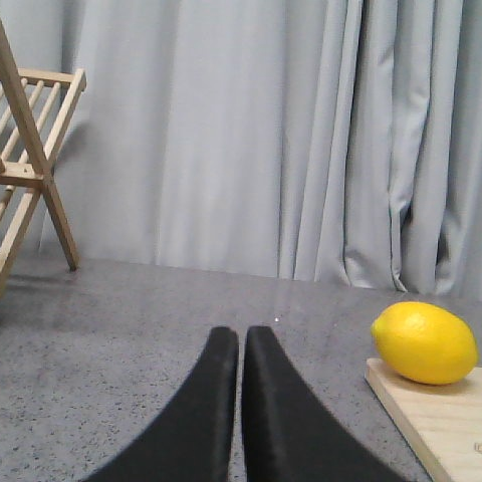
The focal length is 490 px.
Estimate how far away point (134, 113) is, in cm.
75.2
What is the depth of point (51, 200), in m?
0.573
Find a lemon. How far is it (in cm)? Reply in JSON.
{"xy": [428, 345], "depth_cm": 39.1}
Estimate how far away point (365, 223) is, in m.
0.779
